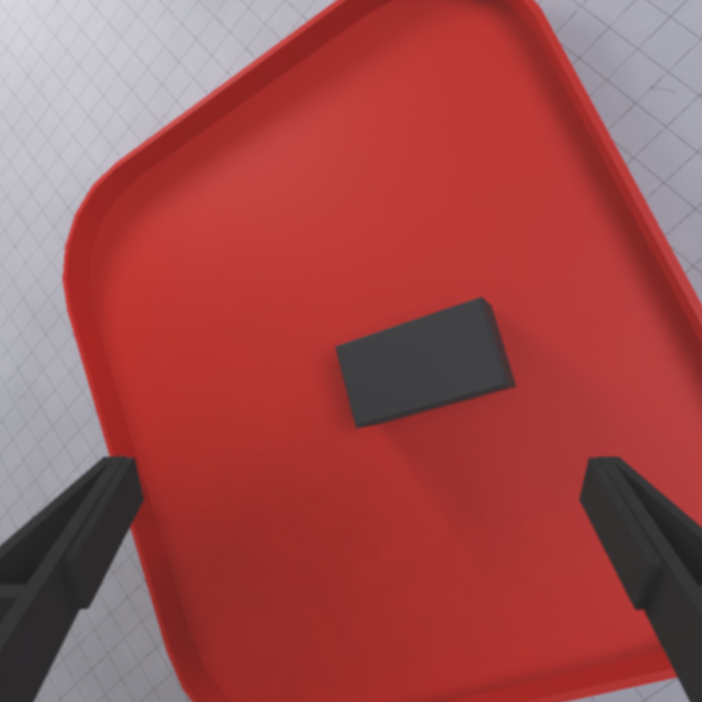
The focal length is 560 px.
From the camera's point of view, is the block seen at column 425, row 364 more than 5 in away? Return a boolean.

true

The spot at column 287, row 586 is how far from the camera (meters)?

0.258 m or so.

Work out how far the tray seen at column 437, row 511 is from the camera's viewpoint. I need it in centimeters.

Roughly 23.3 cm from the viewpoint.

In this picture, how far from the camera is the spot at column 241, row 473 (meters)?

Maybe 0.271 m.

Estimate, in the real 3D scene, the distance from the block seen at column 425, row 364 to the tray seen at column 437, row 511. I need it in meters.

0.066 m or so.

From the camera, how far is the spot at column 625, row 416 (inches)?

Close to 8.2 in.

